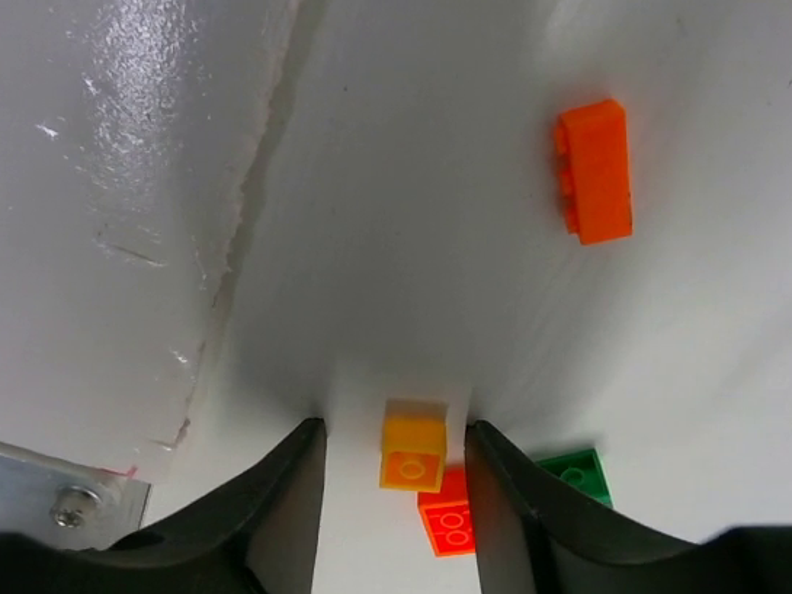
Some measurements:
(1) Horizontally, relative to the small orange lego located at (414, 442), is the green lego located at (579, 469) left or right in the picture?
1. right
2. left
Solution: 1
(2) Is the width of the small orange lego located at (414, 442) under 4 centimetres?
1. No
2. Yes
Solution: 2
